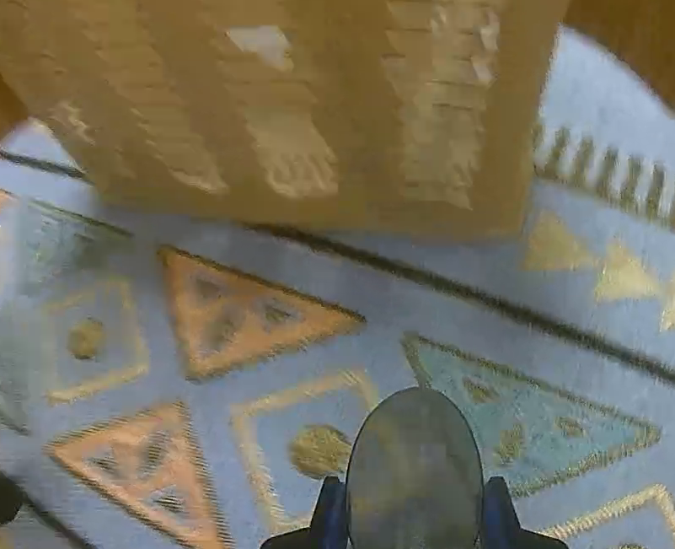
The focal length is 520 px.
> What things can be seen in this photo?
A brown cardboard-like object with torn strips on its surface, a patterned rug, a bit of brown floor, and part of the gripper.
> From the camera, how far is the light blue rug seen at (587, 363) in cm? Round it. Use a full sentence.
The z-distance from the camera to the light blue rug seen at (587, 363) is 15 cm.
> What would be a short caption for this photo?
Gripper over a patterned rug near worn cardboard
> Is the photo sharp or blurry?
Somewhat blurry
